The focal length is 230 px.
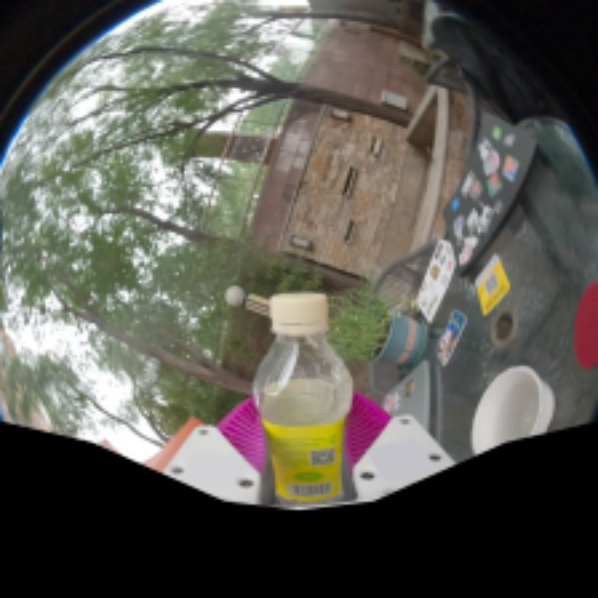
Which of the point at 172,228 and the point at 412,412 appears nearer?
the point at 412,412

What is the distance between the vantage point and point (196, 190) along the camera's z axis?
294.9 cm

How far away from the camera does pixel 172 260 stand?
8.600ft

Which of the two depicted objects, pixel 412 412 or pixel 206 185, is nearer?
pixel 412 412

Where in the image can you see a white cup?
(511, 409)

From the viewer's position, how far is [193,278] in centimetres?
270.8

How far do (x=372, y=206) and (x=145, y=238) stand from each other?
307.7cm

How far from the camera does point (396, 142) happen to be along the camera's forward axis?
8.707ft

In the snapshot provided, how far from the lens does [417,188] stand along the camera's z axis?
9.012ft

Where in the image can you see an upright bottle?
(303, 401)

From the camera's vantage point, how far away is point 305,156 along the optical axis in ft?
9.679

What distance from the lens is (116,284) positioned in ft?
7.896

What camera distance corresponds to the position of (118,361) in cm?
244.2

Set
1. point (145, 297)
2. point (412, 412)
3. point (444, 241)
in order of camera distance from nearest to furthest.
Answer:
point (412, 412), point (444, 241), point (145, 297)

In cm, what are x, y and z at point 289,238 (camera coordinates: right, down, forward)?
(-15.1, -82.0, 318.7)

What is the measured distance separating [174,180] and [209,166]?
2.006 feet

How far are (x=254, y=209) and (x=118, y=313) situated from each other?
8.021 ft

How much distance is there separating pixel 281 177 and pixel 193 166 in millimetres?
1407

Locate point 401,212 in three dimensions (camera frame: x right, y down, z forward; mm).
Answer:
(1401, -1182, 2860)
